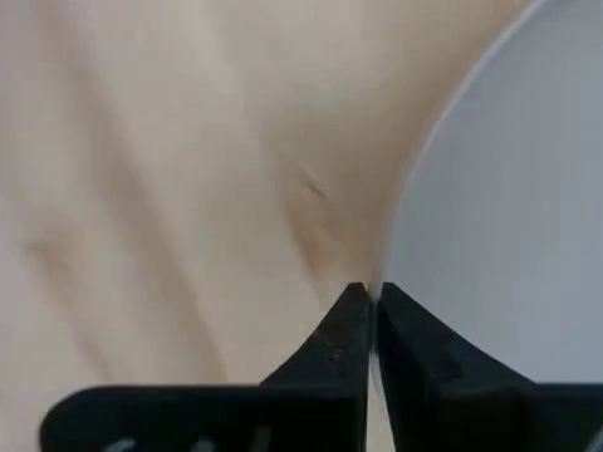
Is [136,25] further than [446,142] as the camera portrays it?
Yes

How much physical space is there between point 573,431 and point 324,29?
0.125 meters

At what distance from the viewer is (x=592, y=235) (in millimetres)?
122

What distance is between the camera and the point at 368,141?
0.135 m

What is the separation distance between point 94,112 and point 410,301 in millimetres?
117

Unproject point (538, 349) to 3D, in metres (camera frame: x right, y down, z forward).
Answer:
(0.078, 0.041, 0.128)

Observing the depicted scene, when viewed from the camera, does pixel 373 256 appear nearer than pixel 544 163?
No

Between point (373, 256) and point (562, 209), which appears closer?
point (562, 209)

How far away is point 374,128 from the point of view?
13.4cm

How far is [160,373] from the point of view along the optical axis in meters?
0.157

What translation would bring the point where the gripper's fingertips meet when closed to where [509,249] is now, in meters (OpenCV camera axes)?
(0.043, -0.012, 0.013)

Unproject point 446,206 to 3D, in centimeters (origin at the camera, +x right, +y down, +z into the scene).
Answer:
(4.2, -0.6, 11.6)

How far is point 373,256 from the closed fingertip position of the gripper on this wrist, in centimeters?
3.6

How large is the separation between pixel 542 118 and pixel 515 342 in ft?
0.231

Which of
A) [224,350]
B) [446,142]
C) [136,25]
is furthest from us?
[224,350]

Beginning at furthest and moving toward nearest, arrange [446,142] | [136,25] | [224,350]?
[224,350] > [136,25] > [446,142]

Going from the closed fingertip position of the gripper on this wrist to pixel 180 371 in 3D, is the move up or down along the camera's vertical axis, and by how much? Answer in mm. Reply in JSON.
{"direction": "down", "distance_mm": 35}

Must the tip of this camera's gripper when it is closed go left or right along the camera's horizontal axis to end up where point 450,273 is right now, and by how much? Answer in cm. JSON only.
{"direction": "right", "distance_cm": 2.4}

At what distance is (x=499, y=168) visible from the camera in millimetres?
115

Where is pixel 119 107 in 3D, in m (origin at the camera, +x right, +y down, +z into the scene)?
(-0.058, -0.038, 0.138)

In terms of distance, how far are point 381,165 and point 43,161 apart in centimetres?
11.2

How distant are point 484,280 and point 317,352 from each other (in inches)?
2.98

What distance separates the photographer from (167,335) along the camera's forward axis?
0.154m

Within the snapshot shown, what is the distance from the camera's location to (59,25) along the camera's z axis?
134mm

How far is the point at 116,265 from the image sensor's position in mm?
150

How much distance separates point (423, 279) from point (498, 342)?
0.035 m

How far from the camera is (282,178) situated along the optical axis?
5.48 inches
